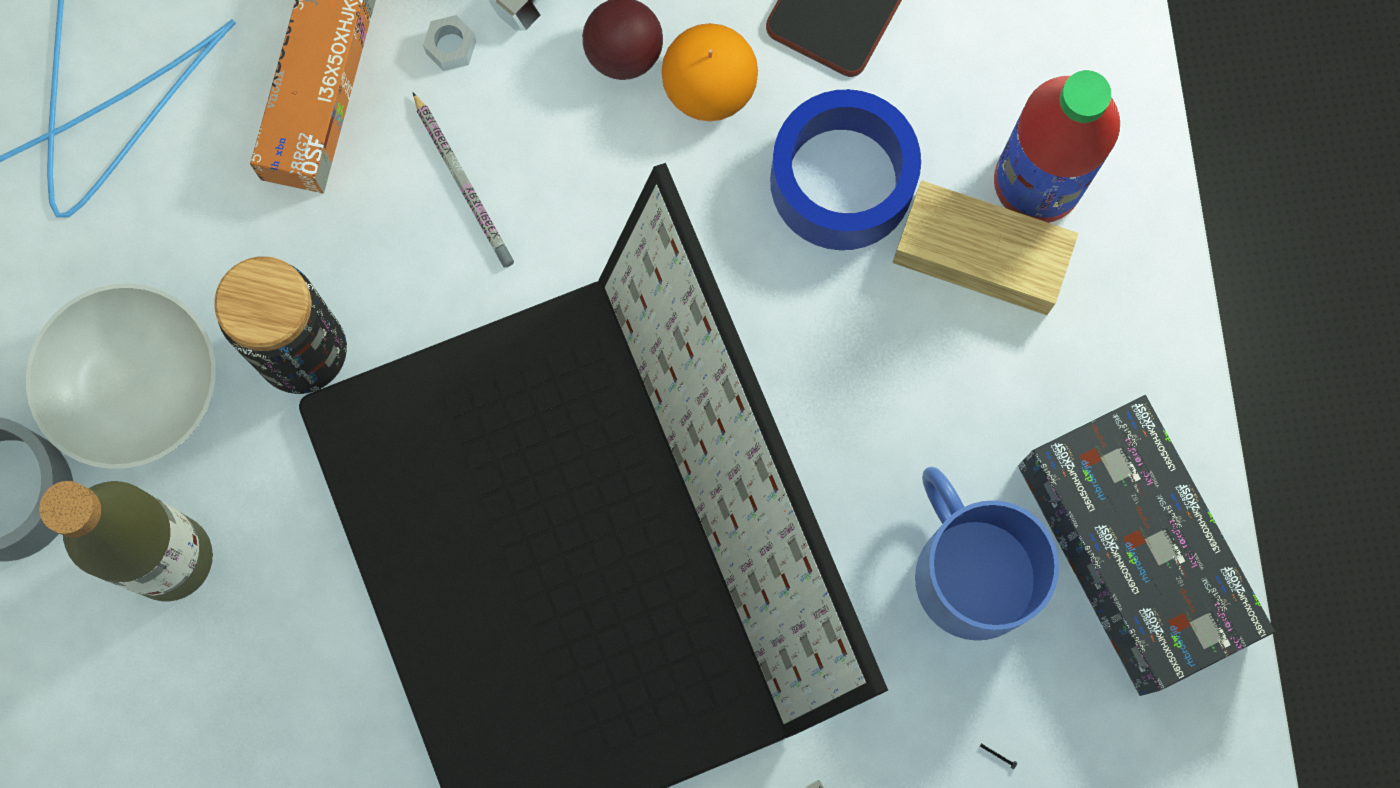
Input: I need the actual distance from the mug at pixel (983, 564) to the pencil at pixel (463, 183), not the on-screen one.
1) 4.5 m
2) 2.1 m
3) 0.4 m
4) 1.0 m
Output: 3
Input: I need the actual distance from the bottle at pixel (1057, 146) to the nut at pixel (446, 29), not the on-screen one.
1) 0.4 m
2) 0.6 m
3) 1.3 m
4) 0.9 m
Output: 1
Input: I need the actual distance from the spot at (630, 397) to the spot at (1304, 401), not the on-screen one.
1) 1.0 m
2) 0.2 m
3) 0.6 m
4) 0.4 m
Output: 1
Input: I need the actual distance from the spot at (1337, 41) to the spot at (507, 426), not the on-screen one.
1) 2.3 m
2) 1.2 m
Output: 2
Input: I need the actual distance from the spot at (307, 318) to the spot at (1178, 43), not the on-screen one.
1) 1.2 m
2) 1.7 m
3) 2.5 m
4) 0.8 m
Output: 1
